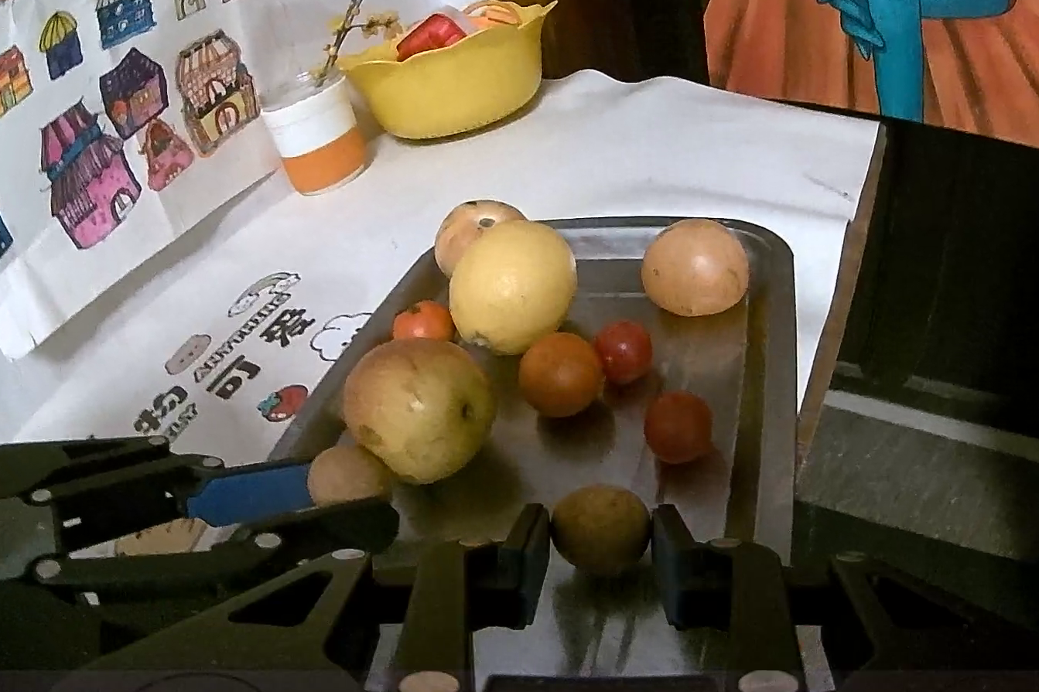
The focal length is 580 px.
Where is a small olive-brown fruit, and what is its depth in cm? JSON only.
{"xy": [602, 529], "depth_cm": 13.8}
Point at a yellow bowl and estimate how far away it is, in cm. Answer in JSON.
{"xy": [455, 80], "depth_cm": 43.5}
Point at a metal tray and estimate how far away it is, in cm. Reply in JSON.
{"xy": [784, 328], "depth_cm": 22.6}
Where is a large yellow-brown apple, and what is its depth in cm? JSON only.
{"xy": [420, 409], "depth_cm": 18.1}
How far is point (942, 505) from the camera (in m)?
0.828
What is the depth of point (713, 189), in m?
0.354
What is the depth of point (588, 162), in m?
0.415
